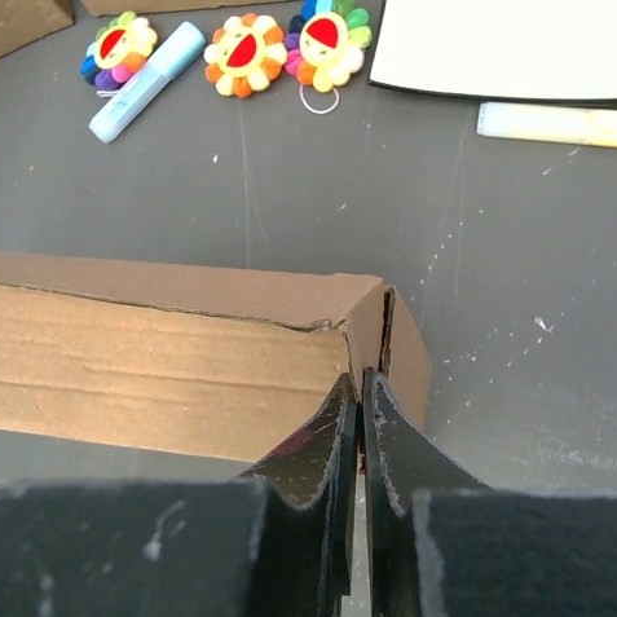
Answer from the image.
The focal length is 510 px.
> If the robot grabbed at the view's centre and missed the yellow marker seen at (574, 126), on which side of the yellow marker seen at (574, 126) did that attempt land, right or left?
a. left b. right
a
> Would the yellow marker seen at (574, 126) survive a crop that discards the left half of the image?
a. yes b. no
a
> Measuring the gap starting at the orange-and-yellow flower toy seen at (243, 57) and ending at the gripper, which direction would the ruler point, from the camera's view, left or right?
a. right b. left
a
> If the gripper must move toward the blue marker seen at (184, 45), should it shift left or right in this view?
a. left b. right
a
